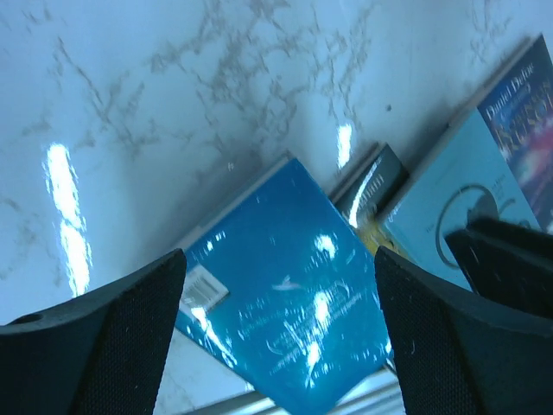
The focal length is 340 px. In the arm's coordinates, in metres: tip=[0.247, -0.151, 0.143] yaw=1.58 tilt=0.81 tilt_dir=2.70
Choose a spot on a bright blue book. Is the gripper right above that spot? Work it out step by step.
Bright blue book: at (279, 302)
Going straight down, the gripper lands at: (221, 214)
Gap right in the picture: about 0.044 m
Gap up in the picture: about -0.073 m
Picture right, in the arm's axes = (cos(yaw), sin(yaw)) = (cos(1.58), sin(1.58)) = (-0.009, 1.000)
Picture up, in the arm's axes = (-sin(yaw), cos(yaw)) = (-1.000, -0.009)
Move = gap right * picture right + gap up * picture up = 0.044 * (-0.009, 1.000) + (-0.073) * (-1.000, -0.009) = (0.073, 0.045) m
New position = tip + move = (0.247, -0.151) + (0.073, 0.045) = (0.320, -0.106) m
Length of the move = sqrt(0.073^2 + 0.045^2) = 0.086 m
Lined up (within 0.02 m)? 0.086 >= 0.02, so no
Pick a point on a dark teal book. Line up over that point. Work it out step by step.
Dark teal book: at (517, 108)
Going straight down, the gripper lands at: (221, 214)
Gap right in the picture: about 0.334 m
Gap up in the picture: about 0.089 m
Picture right, in the arm's axes = (cos(yaw), sin(yaw)) = (cos(1.58), sin(1.58)) = (-0.009, 1.000)
Picture up, in the arm's axes = (-sin(yaw), cos(yaw)) = (-1.000, -0.009)
Move = gap right * picture right + gap up * picture up = 0.334 * (-0.009, 1.000) + 0.089 * (-1.000, -0.009) = (-0.092, 0.333) m
New position = tip + move = (0.247, -0.151) + (-0.092, 0.333) = (0.155, 0.182) m
Length of the move = sqrt((-0.092)^2 + 0.333^2) = 0.345 m
Lined up already (within 0.02 m)? 0.345 >= 0.02, so no
